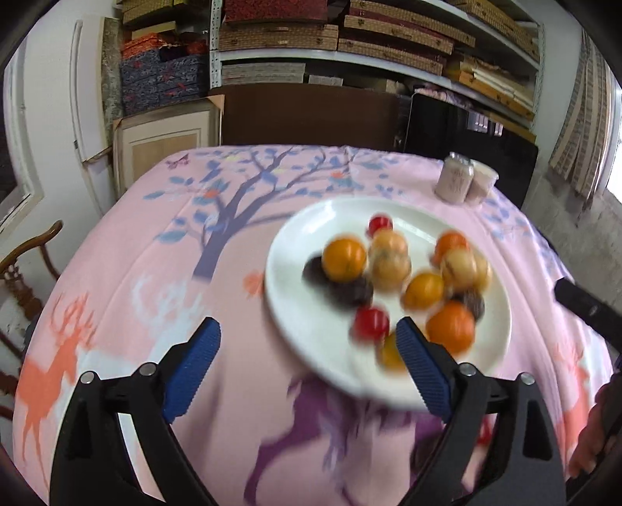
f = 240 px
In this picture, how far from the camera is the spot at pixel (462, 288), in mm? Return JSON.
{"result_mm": 203}
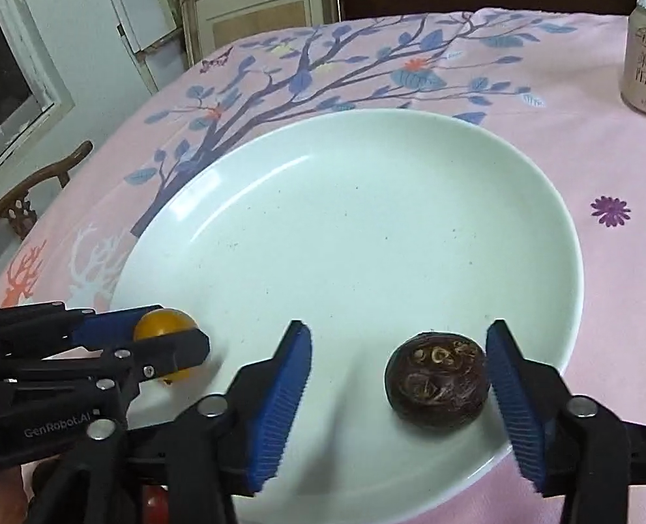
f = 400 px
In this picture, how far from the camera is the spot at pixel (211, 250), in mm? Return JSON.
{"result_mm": 264}
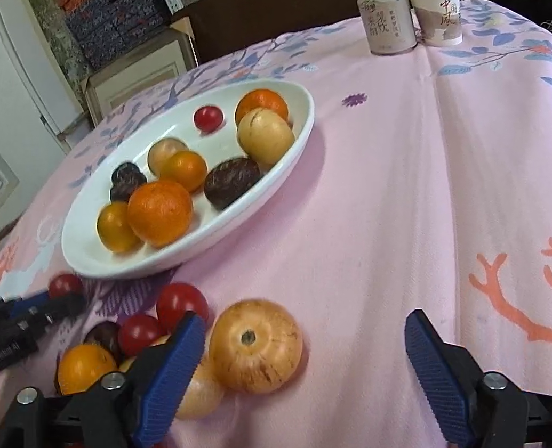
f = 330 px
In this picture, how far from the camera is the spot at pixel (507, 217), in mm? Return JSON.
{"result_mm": 140}
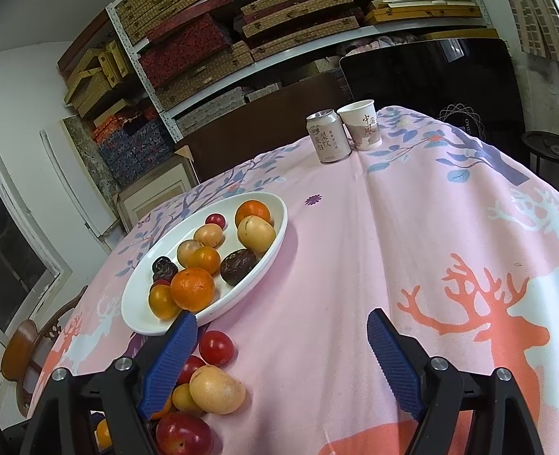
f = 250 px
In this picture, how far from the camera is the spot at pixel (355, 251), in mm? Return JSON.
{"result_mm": 235}
